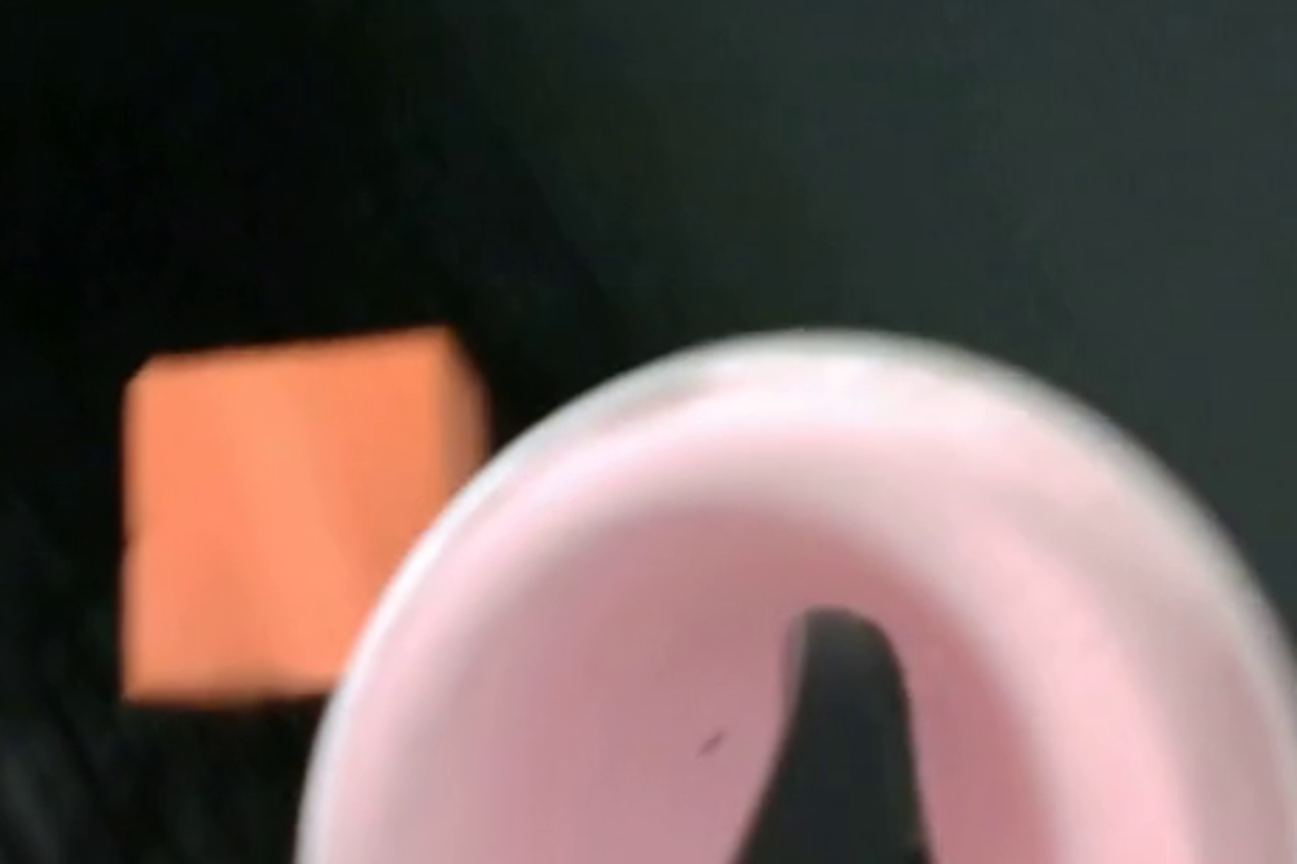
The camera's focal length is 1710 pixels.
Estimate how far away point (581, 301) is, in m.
0.22
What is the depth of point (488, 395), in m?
0.21
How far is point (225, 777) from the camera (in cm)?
20.4
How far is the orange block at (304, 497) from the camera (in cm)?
19.5
